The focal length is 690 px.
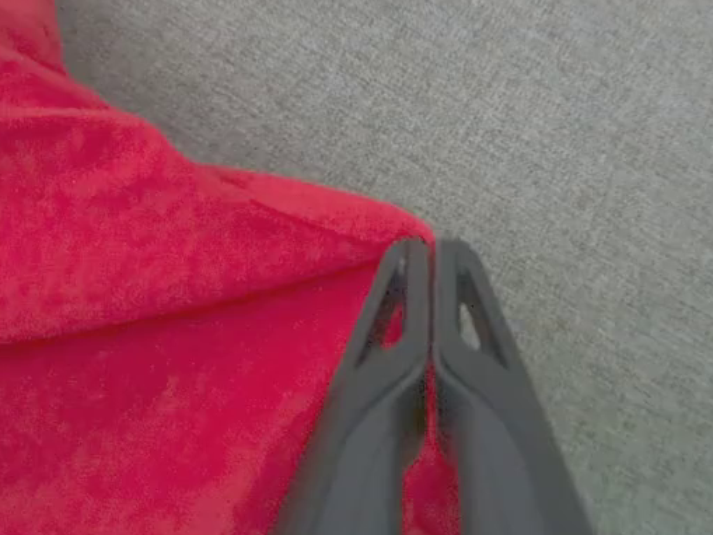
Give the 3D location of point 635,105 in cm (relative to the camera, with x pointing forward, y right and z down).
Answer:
(14.7, 6.3, -3.6)

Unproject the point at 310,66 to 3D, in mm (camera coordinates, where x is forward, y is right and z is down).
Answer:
(153, -10, -45)

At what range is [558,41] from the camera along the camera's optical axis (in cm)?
15.2

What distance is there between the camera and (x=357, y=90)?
0.152 m

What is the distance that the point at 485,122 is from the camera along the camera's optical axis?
14.8 centimetres

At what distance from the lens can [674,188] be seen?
0.142m

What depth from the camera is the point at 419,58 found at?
0.152m

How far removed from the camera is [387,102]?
0.151 meters

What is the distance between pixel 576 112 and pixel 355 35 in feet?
0.174

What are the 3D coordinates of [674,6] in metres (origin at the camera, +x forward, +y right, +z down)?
(0.155, 0.077, -0.063)

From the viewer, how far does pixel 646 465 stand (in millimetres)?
132

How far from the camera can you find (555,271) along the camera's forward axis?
143 millimetres

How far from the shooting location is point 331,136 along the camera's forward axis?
0.149 metres
